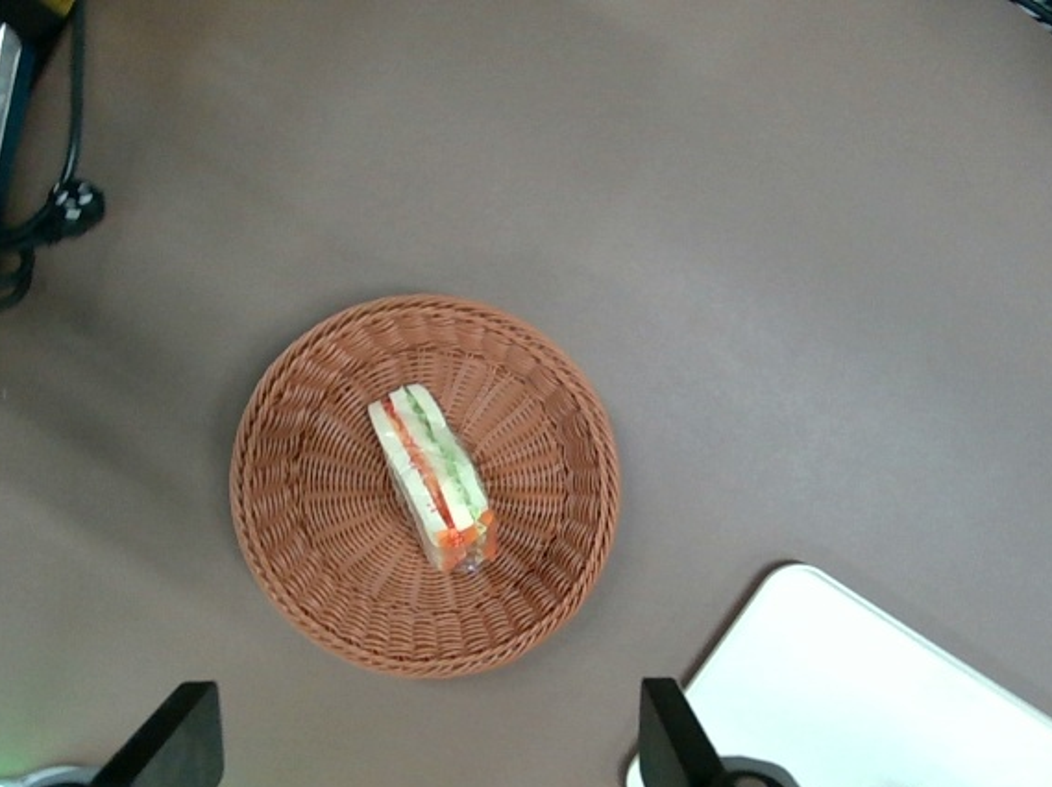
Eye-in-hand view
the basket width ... 29 centimeters
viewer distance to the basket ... 57 centimeters
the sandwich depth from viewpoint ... 49 centimeters
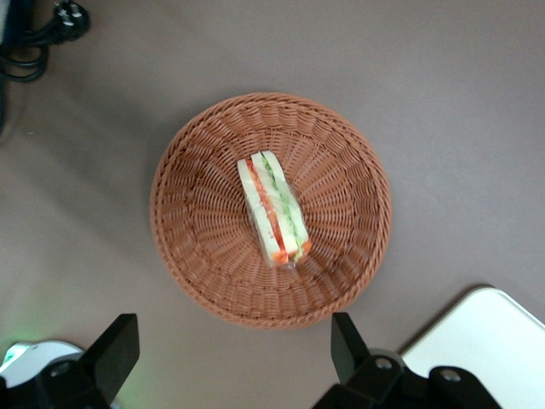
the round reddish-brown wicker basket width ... 29 centimeters
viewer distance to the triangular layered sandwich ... 35 centimeters
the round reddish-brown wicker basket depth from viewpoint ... 46 centimeters
